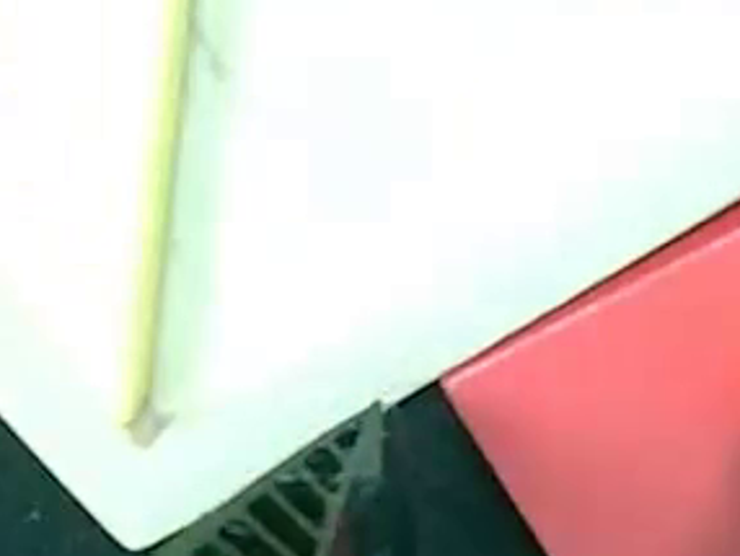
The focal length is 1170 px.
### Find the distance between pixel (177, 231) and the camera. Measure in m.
0.131 m

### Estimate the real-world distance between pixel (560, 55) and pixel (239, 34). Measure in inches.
1.3 in

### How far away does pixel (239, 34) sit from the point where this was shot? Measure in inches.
4.9 in

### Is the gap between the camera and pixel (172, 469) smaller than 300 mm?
yes

